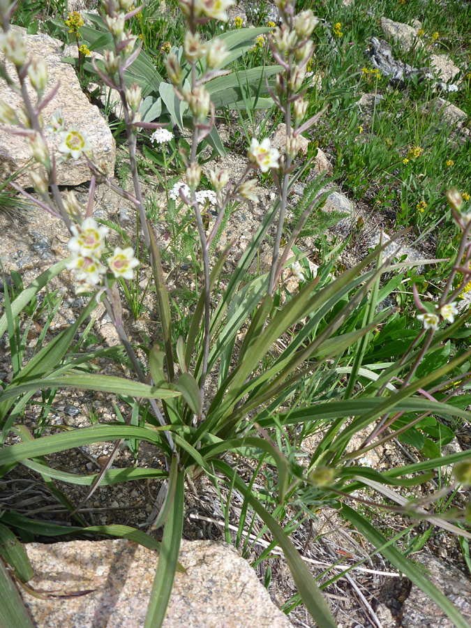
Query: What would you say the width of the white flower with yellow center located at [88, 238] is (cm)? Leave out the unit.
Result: 1.7
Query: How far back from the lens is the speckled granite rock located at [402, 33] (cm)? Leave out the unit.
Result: 116.0
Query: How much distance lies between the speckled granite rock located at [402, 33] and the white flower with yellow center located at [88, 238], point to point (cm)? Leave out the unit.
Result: 116.6
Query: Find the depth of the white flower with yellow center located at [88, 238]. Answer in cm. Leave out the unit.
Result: 24.5
